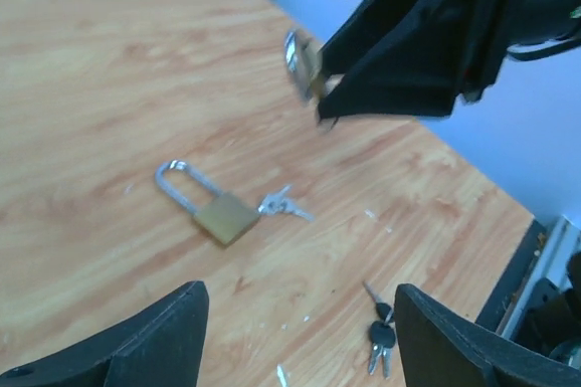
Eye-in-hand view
**Question:** How far must the arm move sideways so the gripper is aligned with the key at column 381, row 334?
**Answer:** Right: 8.0 cm

**Question:** How far must the arm move sideways so the gripper is aligned with the padlock at column 224, row 216?
**Answer:** Left: 7.9 cm

**Question:** How far away along the pointing direction is the key at column 381, row 334 from the gripper fingertips?
**Answer:** Roughly 12.0 cm

**Question:** how far is the padlock at column 224, row 216 in front of gripper along the direction its pointing
**Answer:** Roughly 21.3 cm

